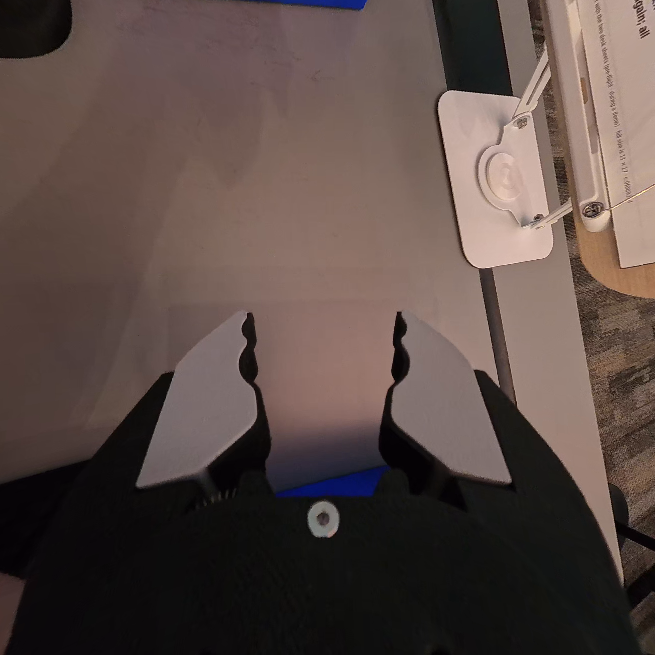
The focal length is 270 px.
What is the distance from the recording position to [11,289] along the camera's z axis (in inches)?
8.19

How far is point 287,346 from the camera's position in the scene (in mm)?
274

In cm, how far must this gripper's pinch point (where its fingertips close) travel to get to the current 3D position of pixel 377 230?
20.5

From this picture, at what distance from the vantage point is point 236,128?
0.871 ft

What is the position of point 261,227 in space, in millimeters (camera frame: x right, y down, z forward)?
(-64, -98, 270)

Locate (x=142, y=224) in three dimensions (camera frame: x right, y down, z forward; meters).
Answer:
(-0.160, -0.089, 0.237)

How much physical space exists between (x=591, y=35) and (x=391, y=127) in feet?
0.555

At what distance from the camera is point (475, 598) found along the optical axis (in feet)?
0.135

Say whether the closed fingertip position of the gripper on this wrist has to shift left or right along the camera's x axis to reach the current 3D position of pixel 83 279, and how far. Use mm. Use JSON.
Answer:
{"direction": "left", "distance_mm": 197}

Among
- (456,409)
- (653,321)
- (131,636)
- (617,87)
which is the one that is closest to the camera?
(131,636)

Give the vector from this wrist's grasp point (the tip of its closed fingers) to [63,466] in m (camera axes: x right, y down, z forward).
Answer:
(-0.204, 0.115, 0.069)

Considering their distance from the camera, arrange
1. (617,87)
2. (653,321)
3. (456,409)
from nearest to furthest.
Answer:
(456,409), (617,87), (653,321)

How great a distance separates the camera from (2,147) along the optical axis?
20.9 cm

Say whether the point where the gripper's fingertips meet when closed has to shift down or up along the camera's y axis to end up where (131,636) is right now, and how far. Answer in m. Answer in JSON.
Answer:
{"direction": "down", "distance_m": 0.049}

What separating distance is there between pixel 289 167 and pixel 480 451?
29.9 centimetres

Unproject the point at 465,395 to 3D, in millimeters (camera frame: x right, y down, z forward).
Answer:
(41, 20, 81)

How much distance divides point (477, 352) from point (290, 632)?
1.213ft

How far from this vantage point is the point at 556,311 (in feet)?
1.315

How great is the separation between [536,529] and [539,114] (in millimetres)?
561

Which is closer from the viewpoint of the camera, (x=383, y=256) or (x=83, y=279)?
(x=83, y=279)

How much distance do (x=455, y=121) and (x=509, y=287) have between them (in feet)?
0.736

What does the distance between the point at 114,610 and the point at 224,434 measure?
3.3cm

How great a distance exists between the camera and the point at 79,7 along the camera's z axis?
0.748ft

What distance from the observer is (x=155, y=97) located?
24.4 centimetres

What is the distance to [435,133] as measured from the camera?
34.1cm

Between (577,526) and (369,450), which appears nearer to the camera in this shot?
(577,526)

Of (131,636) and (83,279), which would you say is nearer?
(131,636)
